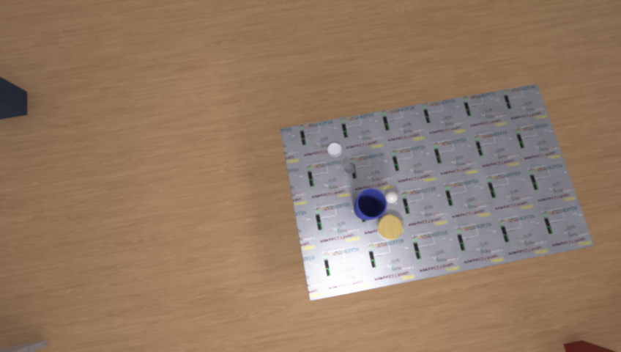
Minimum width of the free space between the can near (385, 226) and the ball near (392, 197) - 41 millimetres
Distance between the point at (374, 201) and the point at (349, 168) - 148 millimetres
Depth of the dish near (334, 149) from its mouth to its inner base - 6 millimetres
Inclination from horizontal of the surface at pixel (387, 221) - 0 degrees
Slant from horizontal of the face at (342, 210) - 0 degrees
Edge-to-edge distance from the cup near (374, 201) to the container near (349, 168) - 87 millimetres
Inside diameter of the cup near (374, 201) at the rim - 86 millimetres
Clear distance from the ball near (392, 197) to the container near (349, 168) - 133 millimetres
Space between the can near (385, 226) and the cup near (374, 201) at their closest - 17 millimetres
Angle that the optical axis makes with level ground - 78 degrees
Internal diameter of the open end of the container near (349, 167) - 42 millimetres
